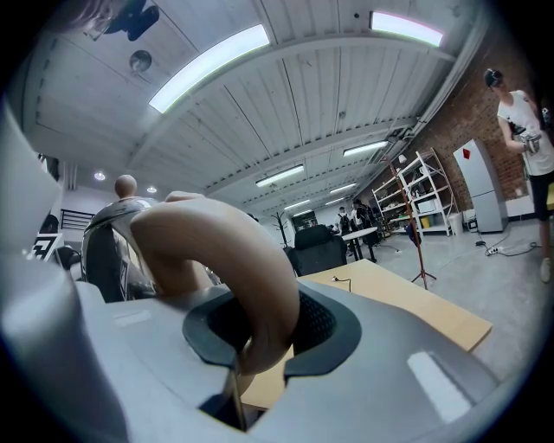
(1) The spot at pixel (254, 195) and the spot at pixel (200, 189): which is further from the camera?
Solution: the spot at pixel (254, 195)
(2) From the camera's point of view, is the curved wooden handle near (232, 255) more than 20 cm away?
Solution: no
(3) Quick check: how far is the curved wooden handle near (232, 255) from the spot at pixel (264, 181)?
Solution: 224 cm
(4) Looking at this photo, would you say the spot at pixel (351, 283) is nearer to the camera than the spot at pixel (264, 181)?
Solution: yes
